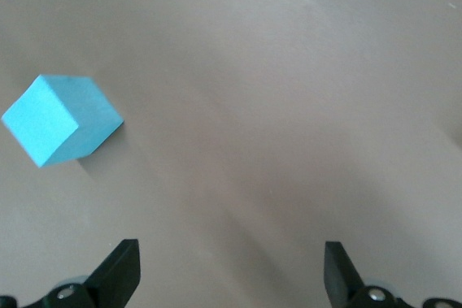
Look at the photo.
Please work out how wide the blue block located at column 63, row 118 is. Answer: around 8.8 cm
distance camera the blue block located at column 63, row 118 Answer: around 27.0 cm
